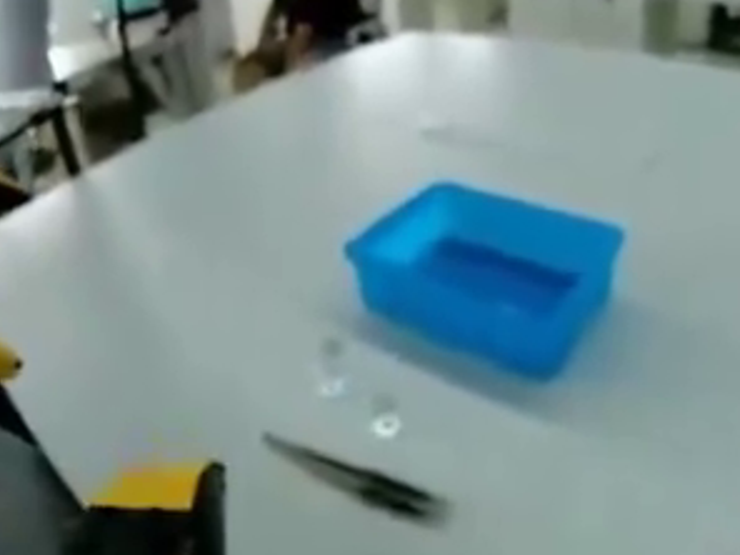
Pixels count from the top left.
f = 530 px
**camera to the point at (578, 158) distance pls**
About 57.0cm.

**Say which is more distant from the camera: the point at (198, 1) or the point at (476, 523).**
The point at (198, 1).

**How far away does the point at (718, 301) sit from the point where this was shot?**
About 34.6cm.

**If I drew a straight line from the point at (488, 263) to the point at (198, 1), how long would it be?**
About 228.5cm.

**Report the depth value at the point at (488, 263).**
About 43.0cm.

**What's the distance from my viewpoint to the point at (336, 236)?**
About 50.6cm.

**What is the distance between the camera and the point at (41, 176)?**
About 195.9cm.

**How far are the point at (41, 176) and the point at (336, 236) from each other?**
About 206.0cm.

